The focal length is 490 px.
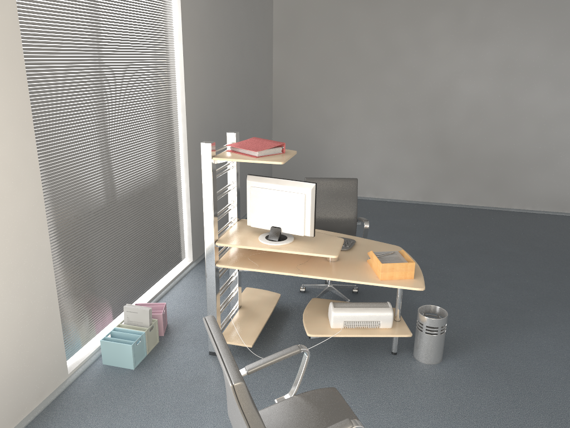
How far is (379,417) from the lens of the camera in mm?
3027

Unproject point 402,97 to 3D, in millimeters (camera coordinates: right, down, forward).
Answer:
(1698, -1682, 7121)

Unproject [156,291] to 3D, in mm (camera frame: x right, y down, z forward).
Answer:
(-1169, 704, 4477)

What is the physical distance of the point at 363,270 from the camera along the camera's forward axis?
3.32m

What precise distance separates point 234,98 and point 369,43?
234cm

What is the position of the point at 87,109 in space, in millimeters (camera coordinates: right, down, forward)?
(-1347, -712, 3369)

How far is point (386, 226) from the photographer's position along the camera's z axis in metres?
6.45

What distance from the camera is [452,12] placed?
6652 millimetres

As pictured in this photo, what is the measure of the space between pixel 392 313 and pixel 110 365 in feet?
6.61

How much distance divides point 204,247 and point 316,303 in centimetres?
199

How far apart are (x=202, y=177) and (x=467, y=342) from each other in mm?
2394

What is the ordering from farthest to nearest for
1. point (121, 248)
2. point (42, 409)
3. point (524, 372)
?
point (121, 248) > point (524, 372) > point (42, 409)

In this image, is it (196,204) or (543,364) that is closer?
(543,364)

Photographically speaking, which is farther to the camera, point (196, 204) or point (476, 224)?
point (476, 224)

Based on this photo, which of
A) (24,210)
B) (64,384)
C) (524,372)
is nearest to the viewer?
(24,210)

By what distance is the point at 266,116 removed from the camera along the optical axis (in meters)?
7.37

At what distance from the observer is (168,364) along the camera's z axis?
3517 mm

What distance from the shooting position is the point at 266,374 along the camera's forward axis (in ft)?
11.2

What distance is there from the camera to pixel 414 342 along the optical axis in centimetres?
362

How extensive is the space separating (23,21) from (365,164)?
550 cm

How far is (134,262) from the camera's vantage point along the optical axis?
4152 mm

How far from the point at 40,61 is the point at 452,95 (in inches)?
221
